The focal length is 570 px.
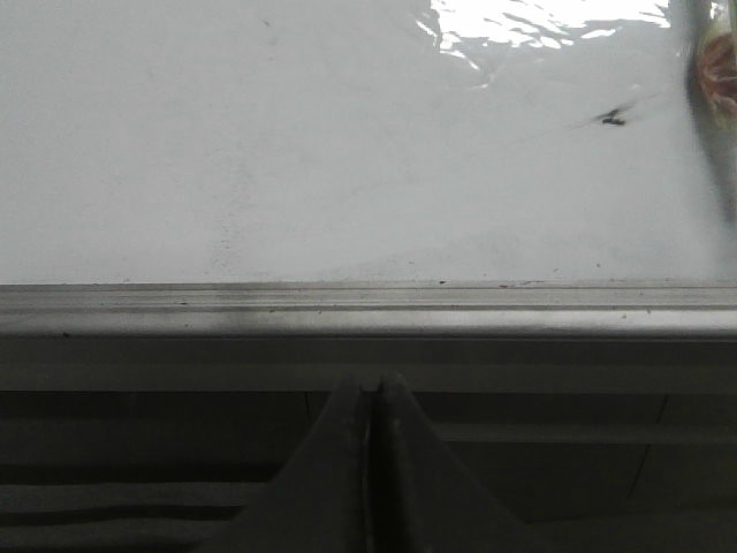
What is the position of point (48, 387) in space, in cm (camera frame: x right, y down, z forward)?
(-12.1, 5.1, 21.6)

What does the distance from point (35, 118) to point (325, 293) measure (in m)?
0.14

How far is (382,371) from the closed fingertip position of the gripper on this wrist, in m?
0.09

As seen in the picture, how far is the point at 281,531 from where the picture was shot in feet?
0.21

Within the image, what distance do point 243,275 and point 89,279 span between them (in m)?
0.06

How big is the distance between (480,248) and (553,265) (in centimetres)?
2.6

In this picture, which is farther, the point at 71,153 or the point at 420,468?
the point at 71,153

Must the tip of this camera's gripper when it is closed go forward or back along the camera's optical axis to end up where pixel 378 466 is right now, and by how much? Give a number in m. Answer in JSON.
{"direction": "back", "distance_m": 0.019}

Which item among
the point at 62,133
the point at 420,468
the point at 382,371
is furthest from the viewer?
the point at 62,133

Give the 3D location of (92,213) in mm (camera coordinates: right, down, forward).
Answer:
(-107, -15, 221)

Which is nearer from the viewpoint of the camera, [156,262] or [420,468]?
[420,468]

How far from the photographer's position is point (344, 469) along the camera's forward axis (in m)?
0.08

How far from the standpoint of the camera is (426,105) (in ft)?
0.71

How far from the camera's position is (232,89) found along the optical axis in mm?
222

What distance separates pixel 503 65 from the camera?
215mm

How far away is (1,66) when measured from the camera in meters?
0.23

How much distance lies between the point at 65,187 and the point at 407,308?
0.14 meters

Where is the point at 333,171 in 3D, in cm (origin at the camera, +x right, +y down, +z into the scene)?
(-1.4, -3.1, 21.5)

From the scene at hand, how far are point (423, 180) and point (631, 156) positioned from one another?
75 millimetres

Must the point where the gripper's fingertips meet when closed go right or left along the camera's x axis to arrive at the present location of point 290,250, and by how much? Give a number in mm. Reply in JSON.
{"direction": "left", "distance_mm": 29}

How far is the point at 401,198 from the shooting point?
212 millimetres

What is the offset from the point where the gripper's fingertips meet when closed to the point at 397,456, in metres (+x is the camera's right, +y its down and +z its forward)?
(0.005, -0.004, -0.035)

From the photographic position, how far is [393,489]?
0.08m

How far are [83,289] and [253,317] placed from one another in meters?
0.07

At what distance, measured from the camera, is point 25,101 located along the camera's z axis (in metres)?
0.23

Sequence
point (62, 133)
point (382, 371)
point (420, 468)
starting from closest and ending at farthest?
point (420, 468) → point (382, 371) → point (62, 133)

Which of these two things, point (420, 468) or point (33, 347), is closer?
point (420, 468)
